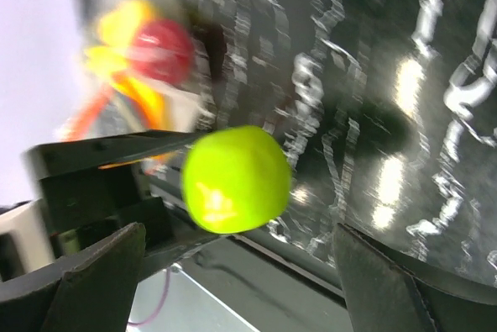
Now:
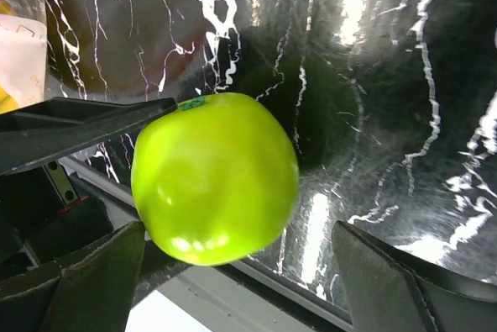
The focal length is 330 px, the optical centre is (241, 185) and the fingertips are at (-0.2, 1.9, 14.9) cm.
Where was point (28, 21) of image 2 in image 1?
[194, 94]
